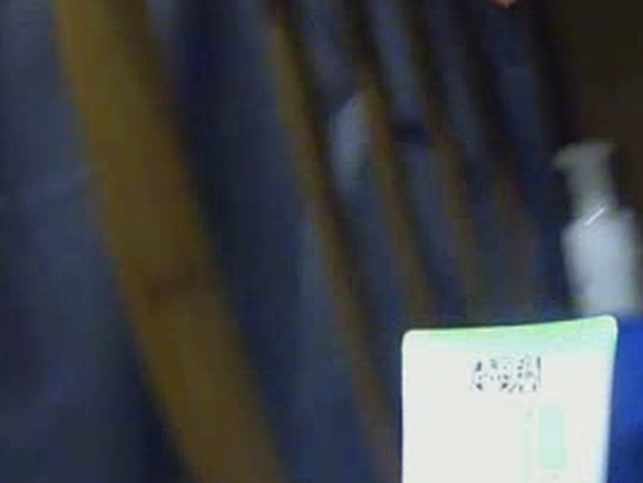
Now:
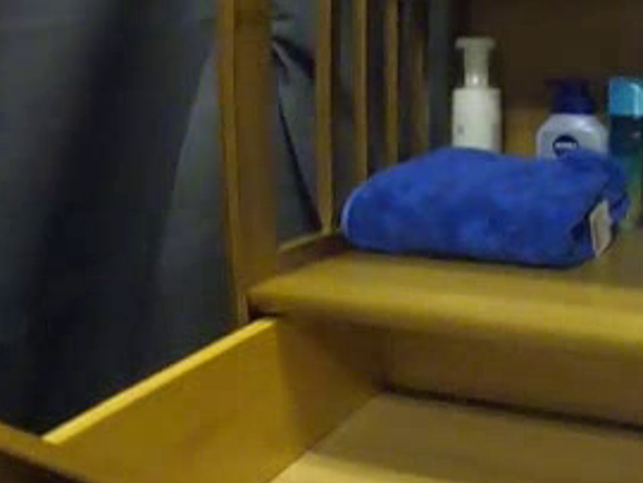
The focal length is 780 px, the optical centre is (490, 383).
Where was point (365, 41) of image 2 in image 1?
[393, 215]
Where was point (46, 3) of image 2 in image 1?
[76, 156]
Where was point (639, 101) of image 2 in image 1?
out of view
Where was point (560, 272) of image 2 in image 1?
out of view
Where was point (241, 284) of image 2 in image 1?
out of view
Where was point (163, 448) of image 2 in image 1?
out of view
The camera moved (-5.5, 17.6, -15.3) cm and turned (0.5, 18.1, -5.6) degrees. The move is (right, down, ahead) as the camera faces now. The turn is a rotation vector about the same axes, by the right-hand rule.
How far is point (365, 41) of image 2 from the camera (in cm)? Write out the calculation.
Match in image 1: (393, 215)
Lens distortion: too large to triangulate
Depth by eye ≈ 49.8 cm
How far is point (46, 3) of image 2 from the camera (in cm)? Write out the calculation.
Match in image 1: (76, 156)
Lens distortion: too large to triangulate
Depth by eye ≈ 60.8 cm
